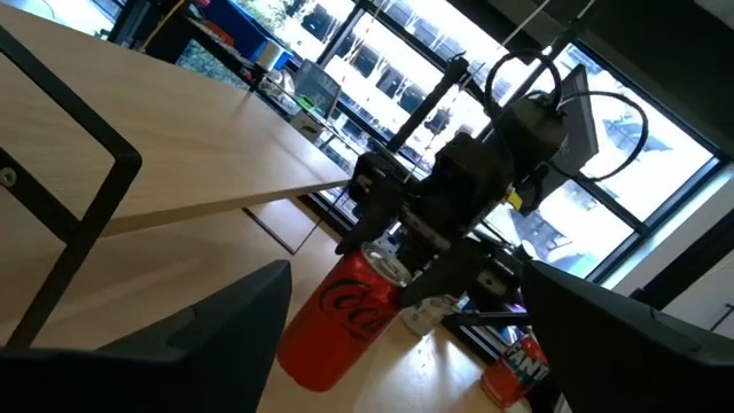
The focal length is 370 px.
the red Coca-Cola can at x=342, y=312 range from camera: 11.0 inches
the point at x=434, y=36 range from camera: 129.3 inches
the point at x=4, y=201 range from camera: 11.8 inches
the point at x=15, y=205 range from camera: 12.0 inches
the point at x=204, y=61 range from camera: 90.2 inches
